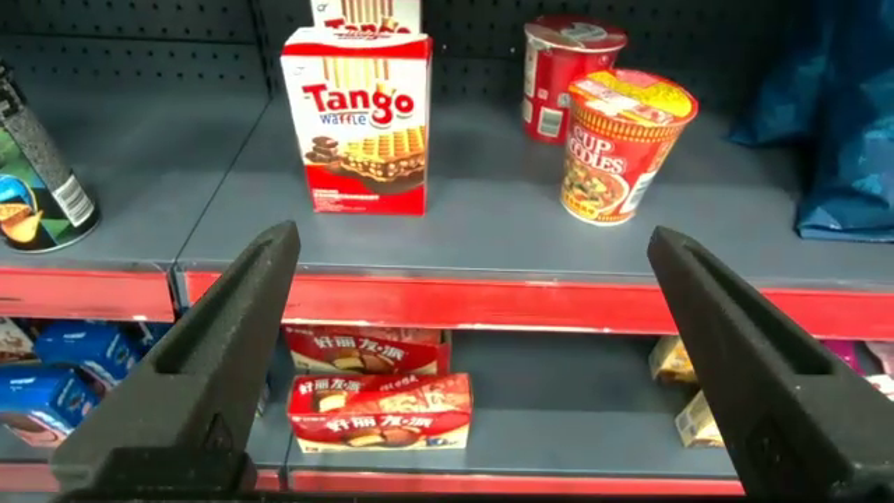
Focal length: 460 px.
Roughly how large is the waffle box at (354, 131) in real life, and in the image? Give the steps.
Physical span: about 14.1 cm
Edges: (352, 213), (357, 33)
Span in the image = sqrt((357 - 352)^2 + (213 - 33)^2) = 180 px
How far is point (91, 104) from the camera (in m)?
0.54
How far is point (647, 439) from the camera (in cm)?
70.2
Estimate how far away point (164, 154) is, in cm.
45.9
